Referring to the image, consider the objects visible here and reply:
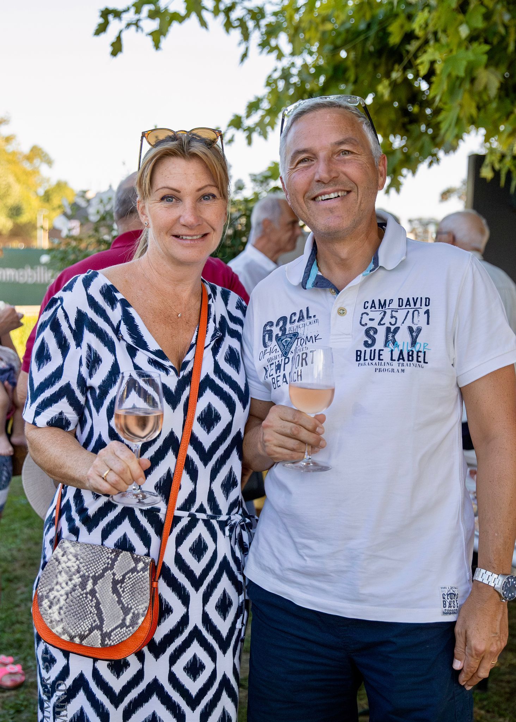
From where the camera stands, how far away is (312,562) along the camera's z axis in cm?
181

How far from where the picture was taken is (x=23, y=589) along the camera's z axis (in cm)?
520

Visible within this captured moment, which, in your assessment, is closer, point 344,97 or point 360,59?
point 344,97

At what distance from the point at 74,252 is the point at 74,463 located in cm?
549

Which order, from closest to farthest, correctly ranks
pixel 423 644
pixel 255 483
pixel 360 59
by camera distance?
pixel 423 644, pixel 255 483, pixel 360 59

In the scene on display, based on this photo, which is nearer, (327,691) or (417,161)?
(327,691)

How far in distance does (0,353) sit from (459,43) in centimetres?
344

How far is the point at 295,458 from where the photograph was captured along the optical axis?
1.80 meters

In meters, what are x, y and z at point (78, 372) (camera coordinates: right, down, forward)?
(-0.50, 0.03, 1.84)

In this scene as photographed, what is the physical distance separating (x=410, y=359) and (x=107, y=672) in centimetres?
117

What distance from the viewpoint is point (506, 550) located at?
1.71 meters

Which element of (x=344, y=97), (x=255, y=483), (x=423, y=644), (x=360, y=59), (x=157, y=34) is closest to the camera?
(x=423, y=644)

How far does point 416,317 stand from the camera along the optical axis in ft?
5.86

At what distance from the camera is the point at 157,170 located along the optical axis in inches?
79.6

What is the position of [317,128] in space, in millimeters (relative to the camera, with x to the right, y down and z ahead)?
(178, -699, 1988)

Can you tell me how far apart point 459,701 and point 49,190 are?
55.5 metres

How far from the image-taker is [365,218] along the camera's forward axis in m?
1.96

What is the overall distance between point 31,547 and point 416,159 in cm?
503

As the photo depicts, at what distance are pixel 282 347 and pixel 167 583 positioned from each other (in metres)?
0.75

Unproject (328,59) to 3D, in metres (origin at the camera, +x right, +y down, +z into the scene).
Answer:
(0.61, -2.62, 5.73)

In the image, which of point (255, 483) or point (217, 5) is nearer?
point (255, 483)

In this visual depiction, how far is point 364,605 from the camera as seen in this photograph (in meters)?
1.74

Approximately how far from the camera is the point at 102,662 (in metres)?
1.77
